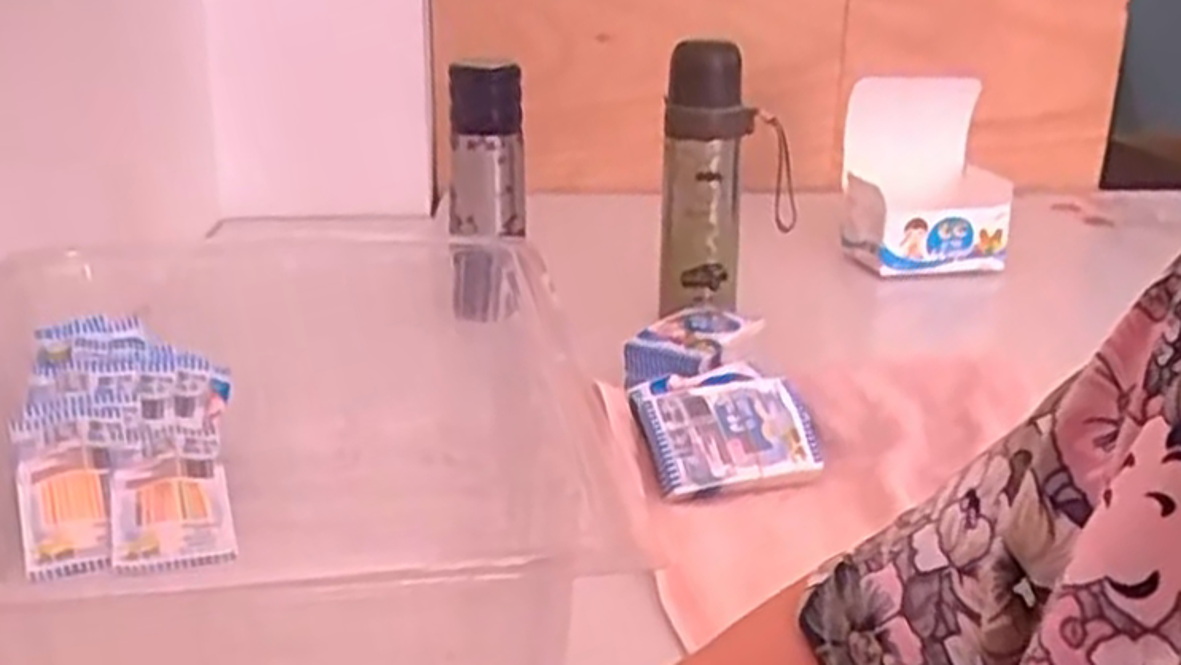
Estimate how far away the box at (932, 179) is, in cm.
118.6
